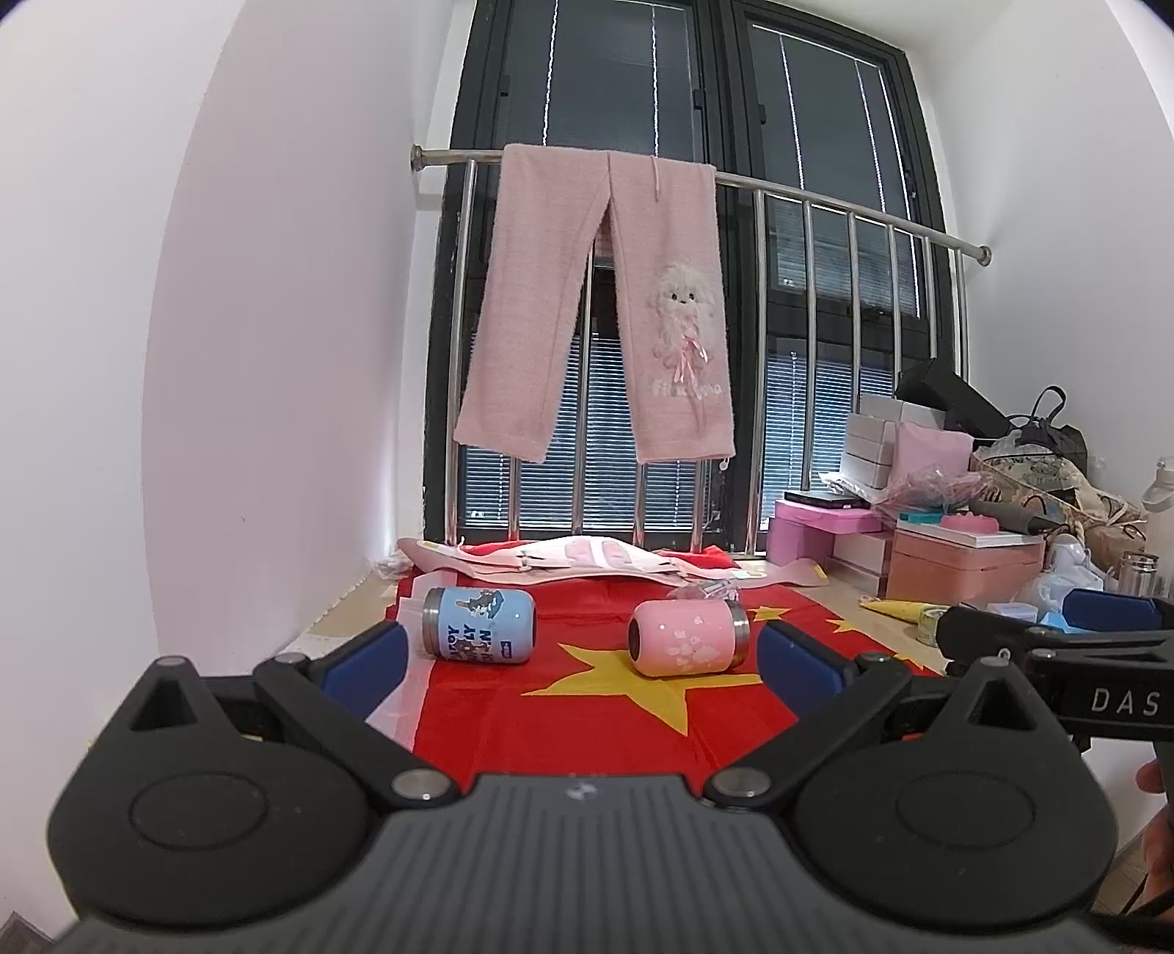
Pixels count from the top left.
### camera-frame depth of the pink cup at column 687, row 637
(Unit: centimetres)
~50.5 centimetres.

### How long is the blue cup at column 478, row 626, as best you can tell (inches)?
~4.5 inches.

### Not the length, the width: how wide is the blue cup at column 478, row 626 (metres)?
~0.077 metres.

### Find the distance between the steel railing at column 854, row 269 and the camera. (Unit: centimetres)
~107.4 centimetres.

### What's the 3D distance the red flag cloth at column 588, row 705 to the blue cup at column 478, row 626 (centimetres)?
~13.6 centimetres.

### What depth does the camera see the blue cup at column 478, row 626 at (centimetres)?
~52.1 centimetres.

